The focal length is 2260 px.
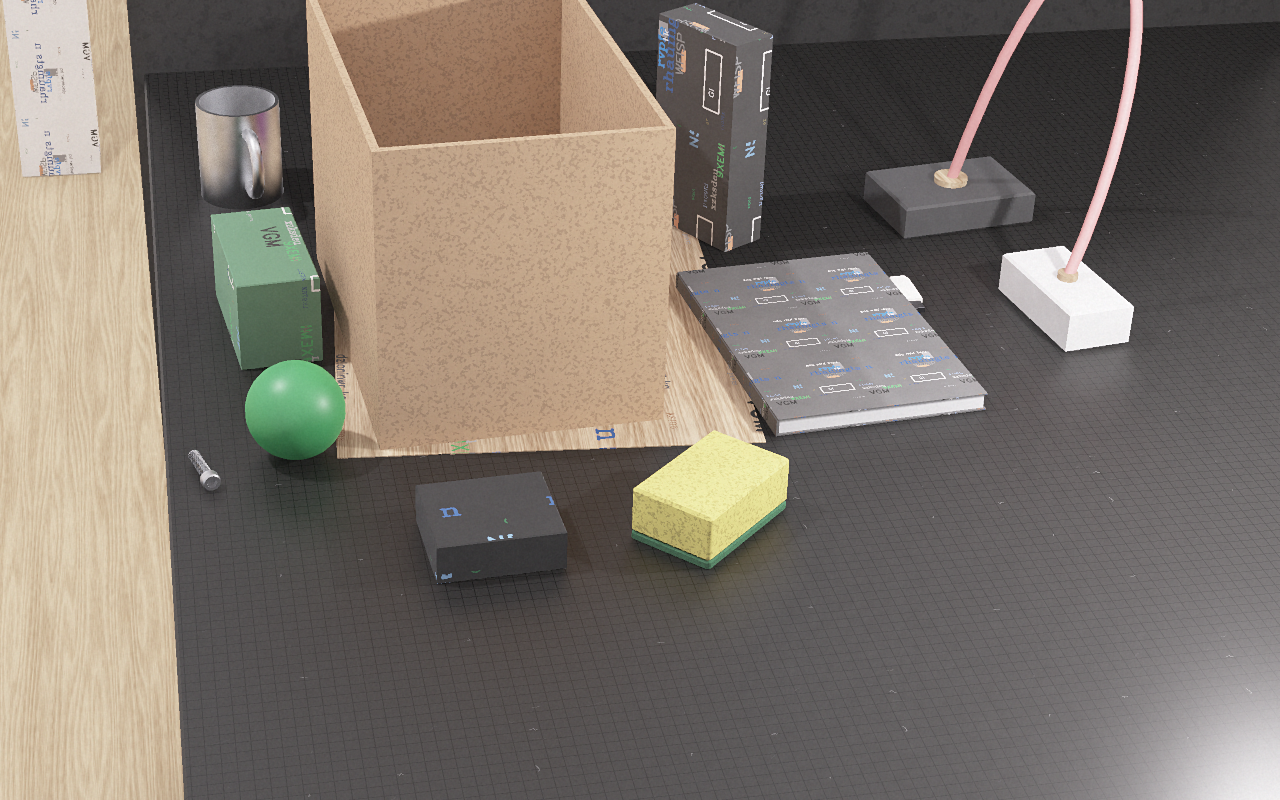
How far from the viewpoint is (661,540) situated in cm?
143.4

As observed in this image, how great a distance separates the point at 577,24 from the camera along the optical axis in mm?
1683

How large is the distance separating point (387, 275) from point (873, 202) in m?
0.56

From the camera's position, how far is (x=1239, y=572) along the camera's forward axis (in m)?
1.44

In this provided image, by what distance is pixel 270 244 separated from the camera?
1.65m

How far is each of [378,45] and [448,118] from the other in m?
0.08

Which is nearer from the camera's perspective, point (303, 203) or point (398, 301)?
point (398, 301)

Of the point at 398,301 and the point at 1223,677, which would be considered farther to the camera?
the point at 398,301

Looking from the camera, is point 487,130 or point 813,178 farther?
point 813,178

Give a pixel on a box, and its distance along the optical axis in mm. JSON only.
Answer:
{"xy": [267, 287], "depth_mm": 1596}

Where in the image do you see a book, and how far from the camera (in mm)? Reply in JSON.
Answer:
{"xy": [827, 343], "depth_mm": 1658}

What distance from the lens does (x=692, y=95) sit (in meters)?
1.78

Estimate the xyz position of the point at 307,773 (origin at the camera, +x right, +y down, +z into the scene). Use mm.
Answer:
(-182, 205, 1237)

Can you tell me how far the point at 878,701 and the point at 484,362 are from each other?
378 millimetres

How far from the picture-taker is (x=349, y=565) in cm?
141.3

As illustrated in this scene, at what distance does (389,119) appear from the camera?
173.4cm

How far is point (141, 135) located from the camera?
2.13 metres

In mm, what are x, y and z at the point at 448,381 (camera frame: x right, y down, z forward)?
(-129, -12, 1520)

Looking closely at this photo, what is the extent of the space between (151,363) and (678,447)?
75.02 inches
